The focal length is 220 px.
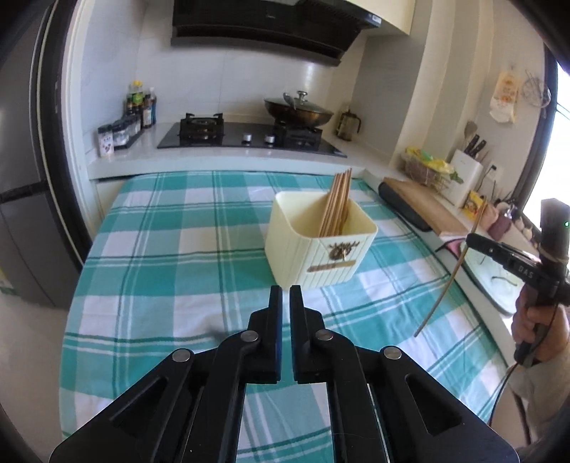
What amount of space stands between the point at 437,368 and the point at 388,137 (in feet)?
3.32

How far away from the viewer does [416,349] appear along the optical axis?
1.018 feet

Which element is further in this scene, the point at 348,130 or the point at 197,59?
the point at 348,130

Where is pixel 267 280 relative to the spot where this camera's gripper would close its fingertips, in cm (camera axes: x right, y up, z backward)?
(-2.8, -4.5, -25.4)

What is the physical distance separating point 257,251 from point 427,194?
710 mm

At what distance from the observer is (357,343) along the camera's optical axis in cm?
31.4

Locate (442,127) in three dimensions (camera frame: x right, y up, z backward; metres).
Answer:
(0.783, 0.535, -0.773)

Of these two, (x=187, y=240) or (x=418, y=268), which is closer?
(x=187, y=240)

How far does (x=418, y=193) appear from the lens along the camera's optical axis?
0.70 metres

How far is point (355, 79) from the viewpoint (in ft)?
3.49

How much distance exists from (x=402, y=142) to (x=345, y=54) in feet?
2.18

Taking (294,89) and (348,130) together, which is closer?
(294,89)

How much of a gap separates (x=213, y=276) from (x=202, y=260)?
0.148 ft

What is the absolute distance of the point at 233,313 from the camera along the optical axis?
321 millimetres

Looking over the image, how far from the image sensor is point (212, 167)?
65.2 centimetres

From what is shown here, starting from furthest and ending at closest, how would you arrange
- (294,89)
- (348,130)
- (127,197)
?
(348,130), (294,89), (127,197)

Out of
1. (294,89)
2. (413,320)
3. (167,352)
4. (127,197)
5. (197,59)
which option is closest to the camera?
(167,352)

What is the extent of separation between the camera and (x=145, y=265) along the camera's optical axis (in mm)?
348

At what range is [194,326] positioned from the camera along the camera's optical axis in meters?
0.29

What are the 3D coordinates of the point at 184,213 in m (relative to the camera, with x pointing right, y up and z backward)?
(-0.236, 0.054, -0.486)

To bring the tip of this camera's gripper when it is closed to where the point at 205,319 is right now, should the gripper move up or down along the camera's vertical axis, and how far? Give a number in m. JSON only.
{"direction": "down", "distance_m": 0.091}

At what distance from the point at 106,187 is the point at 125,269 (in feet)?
1.48

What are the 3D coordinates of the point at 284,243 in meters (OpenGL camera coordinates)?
(0.002, -0.011, -0.336)

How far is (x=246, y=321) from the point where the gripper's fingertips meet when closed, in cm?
21.6

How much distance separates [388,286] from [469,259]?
0.28m

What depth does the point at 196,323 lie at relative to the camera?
293 millimetres

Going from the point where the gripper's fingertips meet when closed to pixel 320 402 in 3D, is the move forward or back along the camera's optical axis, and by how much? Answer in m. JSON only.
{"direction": "forward", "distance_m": 0.102}
